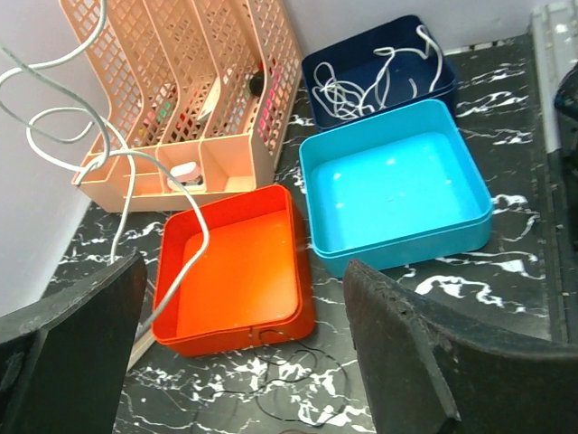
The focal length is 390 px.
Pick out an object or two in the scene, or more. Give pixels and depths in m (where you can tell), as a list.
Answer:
- white cord (207,237)
- orange tray (232,328): 0.411 m

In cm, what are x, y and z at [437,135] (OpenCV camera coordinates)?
(19.3, -10.7, 53.4)

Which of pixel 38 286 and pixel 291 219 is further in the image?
pixel 38 286

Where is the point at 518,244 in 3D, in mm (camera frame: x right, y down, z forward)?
(236, 29, 427)

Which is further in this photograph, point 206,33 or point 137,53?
point 137,53

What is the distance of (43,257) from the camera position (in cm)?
65.1

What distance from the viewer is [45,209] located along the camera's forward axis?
25.95 inches

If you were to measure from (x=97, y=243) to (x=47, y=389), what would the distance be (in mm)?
640

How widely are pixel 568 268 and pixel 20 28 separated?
0.847 metres

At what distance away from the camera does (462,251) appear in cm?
43.9

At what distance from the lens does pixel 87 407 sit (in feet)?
0.304

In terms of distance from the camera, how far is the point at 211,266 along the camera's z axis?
53.4cm

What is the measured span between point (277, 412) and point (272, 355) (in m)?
0.060

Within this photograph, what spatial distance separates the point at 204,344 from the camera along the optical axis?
1.444 ft

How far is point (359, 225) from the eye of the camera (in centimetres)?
49.7

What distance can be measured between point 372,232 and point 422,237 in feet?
0.277

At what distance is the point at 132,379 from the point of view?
480mm

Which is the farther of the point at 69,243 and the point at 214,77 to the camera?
the point at 214,77
